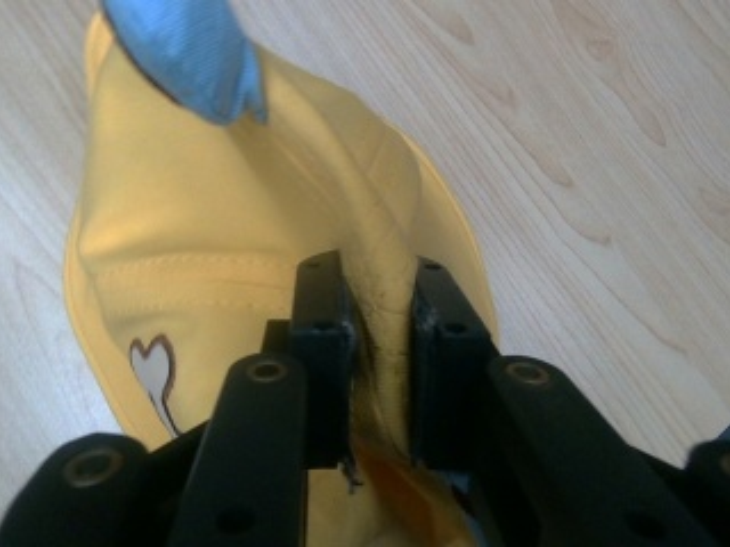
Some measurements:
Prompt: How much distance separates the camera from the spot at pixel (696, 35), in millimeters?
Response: ~276 millimeters

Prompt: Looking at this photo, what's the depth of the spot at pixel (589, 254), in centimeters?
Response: ~24.8 centimeters

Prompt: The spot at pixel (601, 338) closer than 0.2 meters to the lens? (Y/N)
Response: N

